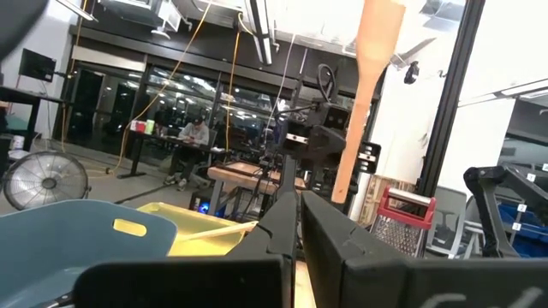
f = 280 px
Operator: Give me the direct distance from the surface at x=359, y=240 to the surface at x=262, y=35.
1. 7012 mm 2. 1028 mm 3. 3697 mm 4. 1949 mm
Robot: 3.
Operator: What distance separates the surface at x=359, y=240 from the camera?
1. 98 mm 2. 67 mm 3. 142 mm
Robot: 2.
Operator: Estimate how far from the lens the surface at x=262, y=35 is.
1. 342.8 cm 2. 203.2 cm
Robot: 1.
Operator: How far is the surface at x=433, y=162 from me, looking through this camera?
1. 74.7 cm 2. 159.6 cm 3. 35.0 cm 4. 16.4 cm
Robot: 1.
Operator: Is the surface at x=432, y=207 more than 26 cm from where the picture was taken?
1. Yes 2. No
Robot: 1.
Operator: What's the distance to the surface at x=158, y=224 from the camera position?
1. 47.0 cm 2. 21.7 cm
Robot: 1.
